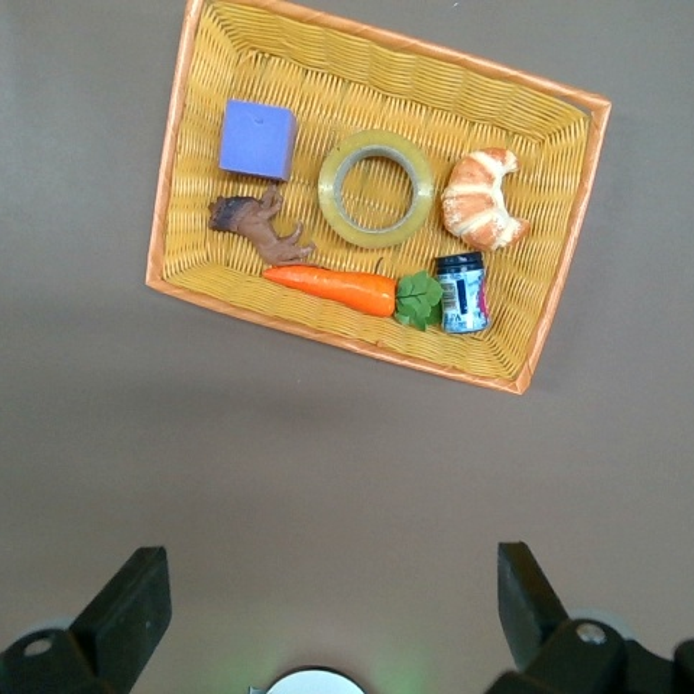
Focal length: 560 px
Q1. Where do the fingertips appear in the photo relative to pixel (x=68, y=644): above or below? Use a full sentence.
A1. The fingertips appear above pixel (x=68, y=644) in the photo.

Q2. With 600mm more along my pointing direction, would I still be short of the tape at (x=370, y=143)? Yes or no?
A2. no

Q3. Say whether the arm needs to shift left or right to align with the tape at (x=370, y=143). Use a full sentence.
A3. To grasp the tape at (x=370, y=143), the jaws have to slide right.

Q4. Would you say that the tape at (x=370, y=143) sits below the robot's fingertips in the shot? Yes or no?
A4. No.

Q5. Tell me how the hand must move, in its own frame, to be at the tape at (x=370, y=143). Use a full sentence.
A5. The fingertips will meet the tape at (x=370, y=143) after a gripper-frame move of 13mm to the right, 211mm up and 396mm forward.

